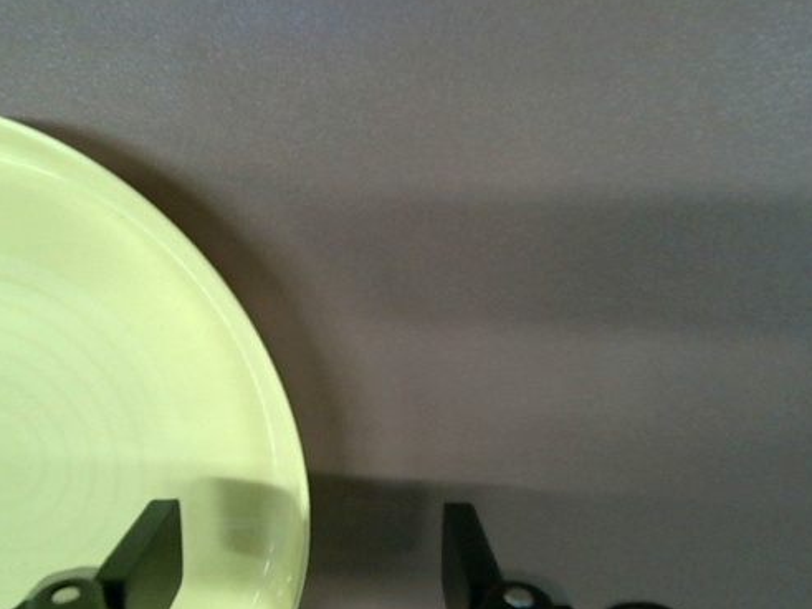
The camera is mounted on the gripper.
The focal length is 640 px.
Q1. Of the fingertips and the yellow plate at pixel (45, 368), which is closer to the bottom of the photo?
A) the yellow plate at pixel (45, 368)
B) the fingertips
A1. B

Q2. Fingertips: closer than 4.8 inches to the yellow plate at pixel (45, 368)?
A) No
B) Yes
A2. B

